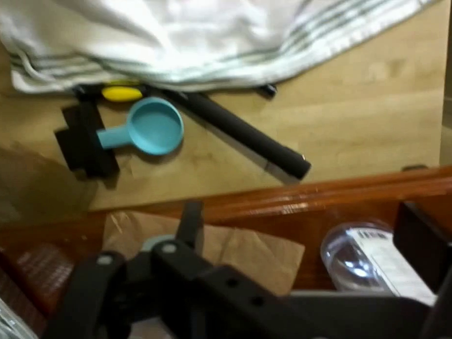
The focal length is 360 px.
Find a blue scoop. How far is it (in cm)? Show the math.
Position in the image: (151, 130)
Endpoints: (138, 148), (144, 98)
Span in pixels = sqrt((144 - 138)^2 + (148 - 98)^2) = 50 px
True span: about 6.6 cm
Distance = focal length * true span / span in pixels = 360 * 6.6 / 50 = 47.5 cm
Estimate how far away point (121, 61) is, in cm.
44.7
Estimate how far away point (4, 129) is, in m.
0.483
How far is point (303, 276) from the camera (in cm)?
40.6
